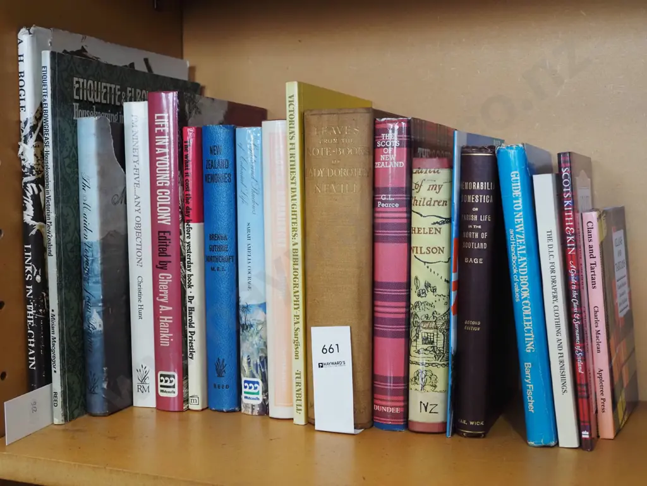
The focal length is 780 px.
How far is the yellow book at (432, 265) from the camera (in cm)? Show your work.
Edge pixels: (436, 136), (430, 433)
Physical span ≈ 23.0 cm
Span in pixels = sqrt((436 - 430)^2 + (433 - 136)^2) = 297 px
Distance from the camera = focal length * physical span / span in pixels = 780 * 23.0 / 297 = 60.4 cm
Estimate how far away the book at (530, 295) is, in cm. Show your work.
Edge pixels: (522, 144), (555, 444)
Physical span ≈ 23.1 cm
Span in pixels = sqrt((555 - 522)^2 + (444 - 144)^2) = 302 px
Distance from the camera = focal length * physical span / span in pixels = 780 * 23.1 / 302 = 59.7 cm
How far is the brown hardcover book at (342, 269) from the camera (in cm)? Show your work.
Edge pixels: (354, 109), (354, 425)
Physical span ≈ 25.2 cm
Span in pixels = 425 - 109 = 316 px
Distance from the camera = focal length * physical span / span in pixels = 780 * 25.2 / 316 = 62.2 cm
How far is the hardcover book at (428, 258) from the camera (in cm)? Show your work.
Edge pixels: (434, 123), (426, 433)
Physical span ≈ 24.0 cm
Span in pixels = sqrt((434 - 426)^2 + (433 - 123)^2) = 310 px
Distance from the camera = focal length * physical span / span in pixels = 780 * 24.0 / 310 = 60.4 cm
